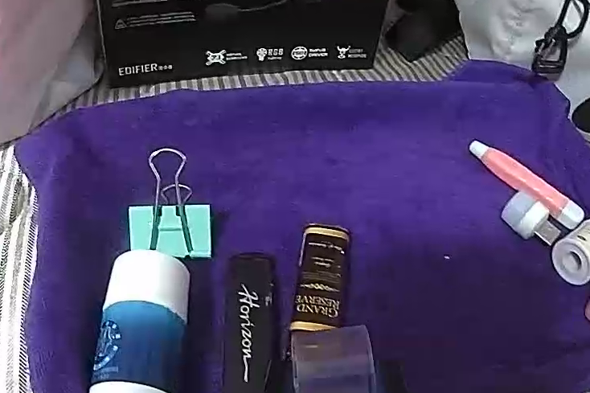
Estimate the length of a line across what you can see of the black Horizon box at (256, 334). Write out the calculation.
Real span ≈ 2.2 cm
Opposite edges: (224, 333), (274, 335)
Span in pixels = sqrt((274 - 224)^2 + (335 - 333)^2) = 50 px
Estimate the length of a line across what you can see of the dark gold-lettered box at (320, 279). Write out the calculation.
Real span ≈ 2.3 cm
Opposite edges: (297, 277), (346, 283)
Span in pixels = sqrt((346 - 297)^2 + (283 - 277)^2) = 49 px
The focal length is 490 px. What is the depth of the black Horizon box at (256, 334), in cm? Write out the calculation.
Distance = focal length * real span / span in pixels = 490 * 2.2 / 50 = 21.6 cm
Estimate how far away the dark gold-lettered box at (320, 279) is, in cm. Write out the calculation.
Distance = focal length * real span / span in pixels = 490 * 2.3 / 49 = 23.0 cm
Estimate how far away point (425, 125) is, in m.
0.320
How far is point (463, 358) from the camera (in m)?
0.228
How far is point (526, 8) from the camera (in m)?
0.301
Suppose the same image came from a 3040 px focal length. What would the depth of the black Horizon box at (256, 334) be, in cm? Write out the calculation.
Distance = focal length * real span / span in pixels = 3040 * 2.2 / 50 = 133.8 cm
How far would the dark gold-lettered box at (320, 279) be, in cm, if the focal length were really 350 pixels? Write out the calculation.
Distance = focal length * real span / span in pixels = 350 * 2.3 / 49 = 16.4 cm
